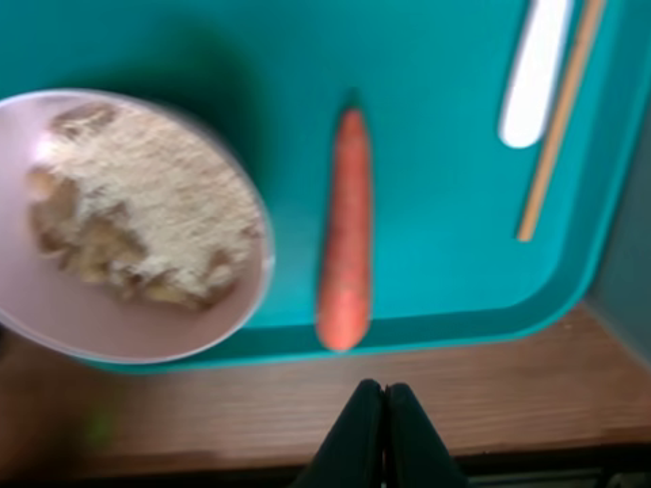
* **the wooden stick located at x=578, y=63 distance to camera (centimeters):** 20
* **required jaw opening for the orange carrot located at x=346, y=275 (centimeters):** 2
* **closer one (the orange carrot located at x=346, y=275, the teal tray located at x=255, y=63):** teal tray
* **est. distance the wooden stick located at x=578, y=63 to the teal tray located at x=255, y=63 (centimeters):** 15
